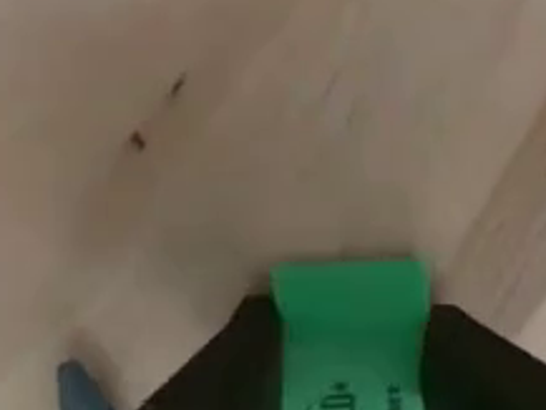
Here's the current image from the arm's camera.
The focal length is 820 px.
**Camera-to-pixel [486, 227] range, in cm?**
9.8 cm

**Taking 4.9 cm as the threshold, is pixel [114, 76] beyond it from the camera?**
yep

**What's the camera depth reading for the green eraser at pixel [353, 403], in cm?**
10.0 cm

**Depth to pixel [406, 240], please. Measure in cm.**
9.8 cm

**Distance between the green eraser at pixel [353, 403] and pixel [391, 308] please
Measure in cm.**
1.3 cm

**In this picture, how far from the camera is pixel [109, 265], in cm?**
9.6 cm

